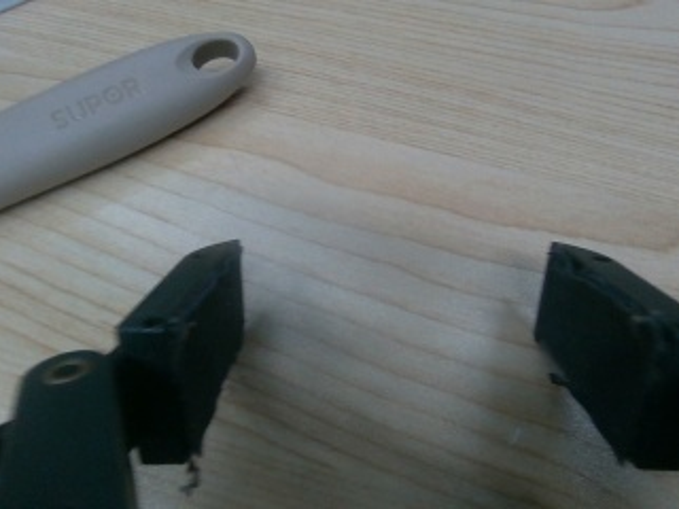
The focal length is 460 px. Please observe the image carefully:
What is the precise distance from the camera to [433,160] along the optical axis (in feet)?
0.431

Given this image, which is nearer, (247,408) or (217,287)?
(217,287)

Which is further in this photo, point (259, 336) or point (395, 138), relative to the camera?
point (395, 138)

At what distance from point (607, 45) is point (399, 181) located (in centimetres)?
9.4

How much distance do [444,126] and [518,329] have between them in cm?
6.5

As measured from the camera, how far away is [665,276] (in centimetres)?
11.3

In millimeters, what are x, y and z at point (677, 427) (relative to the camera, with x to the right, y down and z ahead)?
(50, 26, 67)

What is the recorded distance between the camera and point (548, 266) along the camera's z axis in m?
0.088

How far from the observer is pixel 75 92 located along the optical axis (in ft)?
0.420

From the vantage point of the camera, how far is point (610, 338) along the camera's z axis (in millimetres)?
72

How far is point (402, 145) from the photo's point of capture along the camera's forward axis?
0.134 m

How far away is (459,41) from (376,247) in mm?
87

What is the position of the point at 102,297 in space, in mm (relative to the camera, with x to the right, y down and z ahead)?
(-57, 11, 112)

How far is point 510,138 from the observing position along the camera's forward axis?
135 mm

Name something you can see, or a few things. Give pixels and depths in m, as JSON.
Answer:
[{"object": "spatula", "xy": [56, 128], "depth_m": 0.122}]

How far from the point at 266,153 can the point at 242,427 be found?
0.075 m

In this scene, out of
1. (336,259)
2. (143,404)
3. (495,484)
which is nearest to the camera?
(143,404)

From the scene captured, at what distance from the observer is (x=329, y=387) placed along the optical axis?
101mm
